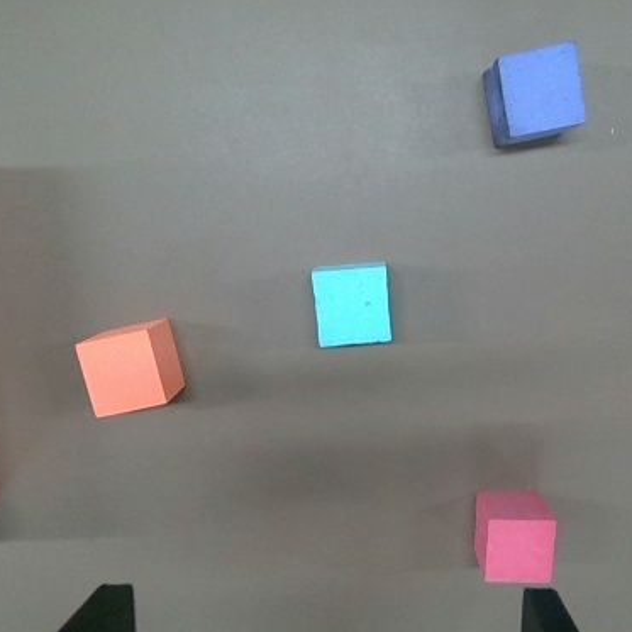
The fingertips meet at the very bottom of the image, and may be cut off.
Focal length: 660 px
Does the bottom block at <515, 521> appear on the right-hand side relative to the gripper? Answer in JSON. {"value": true}
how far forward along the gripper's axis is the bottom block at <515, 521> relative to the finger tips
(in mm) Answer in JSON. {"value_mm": 382}
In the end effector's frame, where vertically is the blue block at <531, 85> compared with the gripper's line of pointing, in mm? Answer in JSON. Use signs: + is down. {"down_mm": -231}
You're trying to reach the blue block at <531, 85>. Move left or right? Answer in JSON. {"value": "right"}
